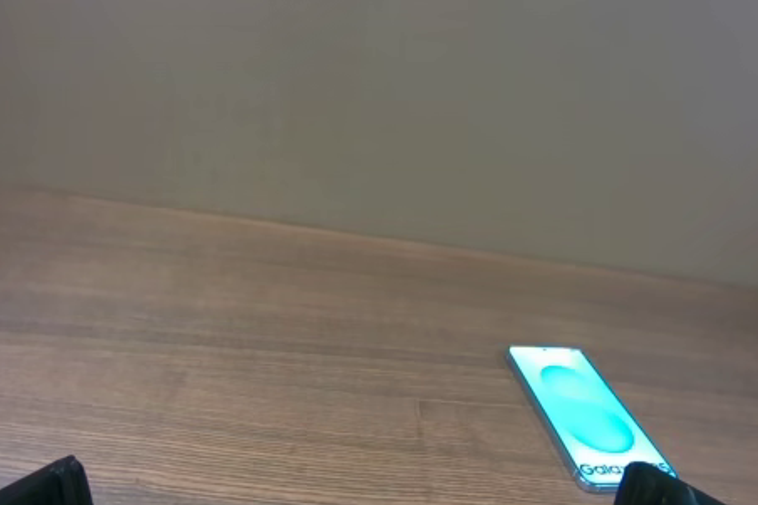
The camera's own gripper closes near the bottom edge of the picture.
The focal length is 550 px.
Checking alignment with the phone: does the arm go left or right?
right

How far forward until the jaws are level with the phone?
8.7 inches

